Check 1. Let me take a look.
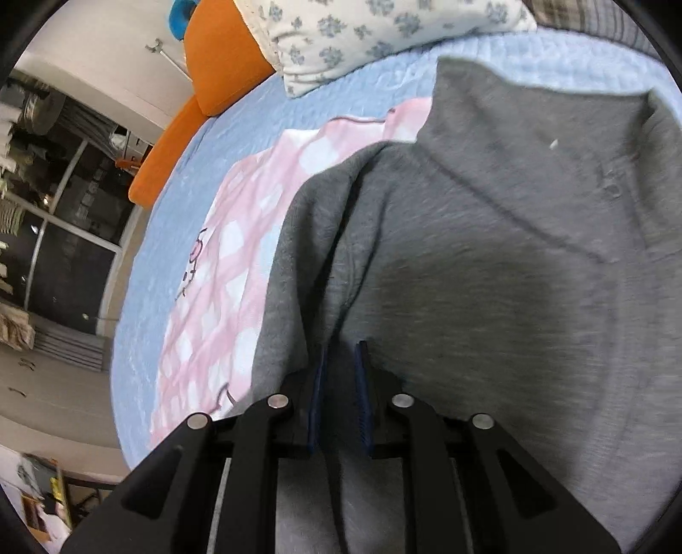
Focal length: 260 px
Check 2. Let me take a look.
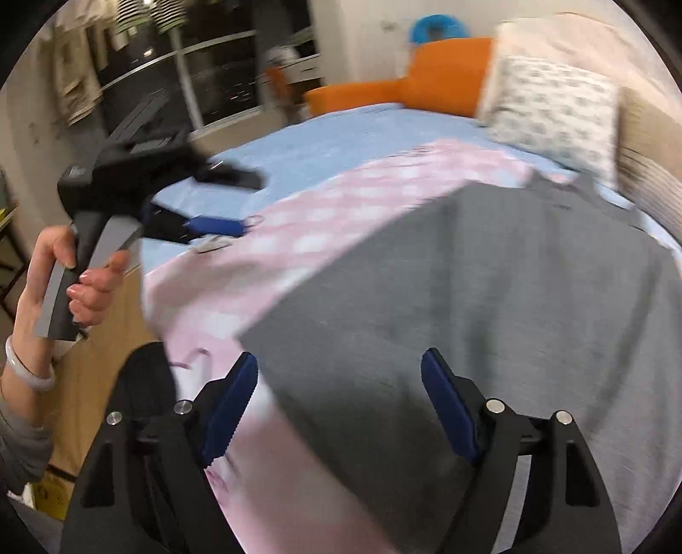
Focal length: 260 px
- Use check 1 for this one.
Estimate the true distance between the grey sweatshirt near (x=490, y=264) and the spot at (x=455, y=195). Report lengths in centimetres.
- ~4.2 cm
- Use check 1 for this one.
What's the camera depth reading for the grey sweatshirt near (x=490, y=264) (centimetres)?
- ~9.8 cm
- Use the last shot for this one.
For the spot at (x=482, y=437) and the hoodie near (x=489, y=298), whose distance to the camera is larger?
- the hoodie near (x=489, y=298)
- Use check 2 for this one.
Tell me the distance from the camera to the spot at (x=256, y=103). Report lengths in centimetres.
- ~212.9 cm
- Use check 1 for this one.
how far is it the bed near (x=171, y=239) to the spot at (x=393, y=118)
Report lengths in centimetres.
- ~50.1 cm
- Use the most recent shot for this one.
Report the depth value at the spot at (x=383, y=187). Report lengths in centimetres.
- ~42.3 cm
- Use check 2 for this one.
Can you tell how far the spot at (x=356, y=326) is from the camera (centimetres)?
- ~21.8 cm
